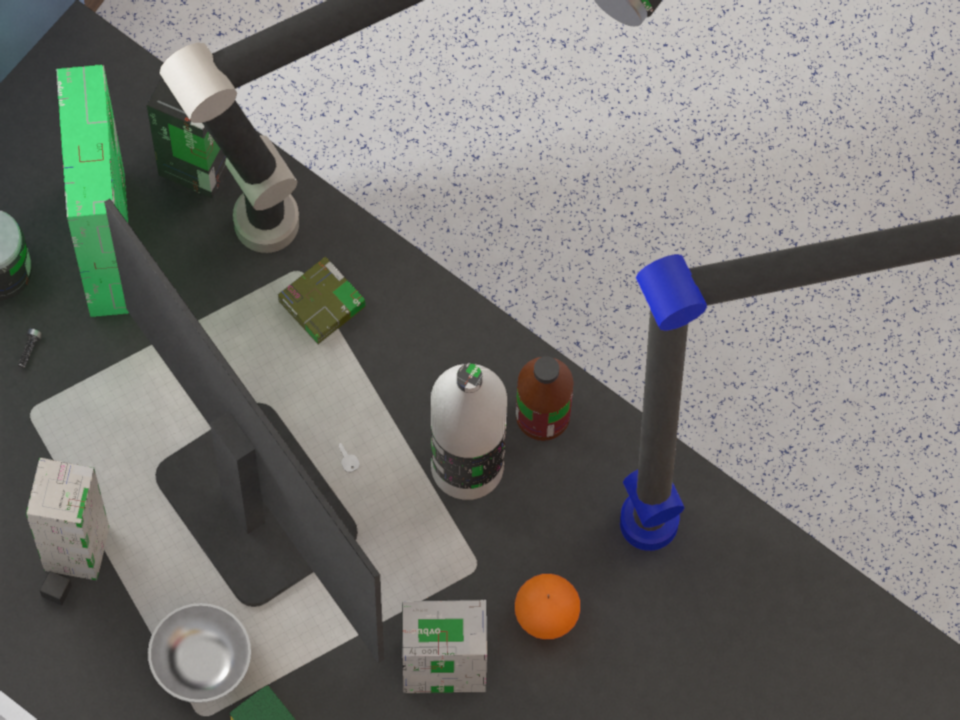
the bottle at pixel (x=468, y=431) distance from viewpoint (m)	4.36
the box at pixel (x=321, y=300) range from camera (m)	4.65
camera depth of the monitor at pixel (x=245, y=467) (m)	4.34
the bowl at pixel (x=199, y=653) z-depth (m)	4.51
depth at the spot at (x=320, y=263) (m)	4.66
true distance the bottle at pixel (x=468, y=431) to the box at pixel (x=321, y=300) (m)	0.37
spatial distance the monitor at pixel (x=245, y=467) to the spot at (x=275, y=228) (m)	0.43
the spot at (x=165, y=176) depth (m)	4.72
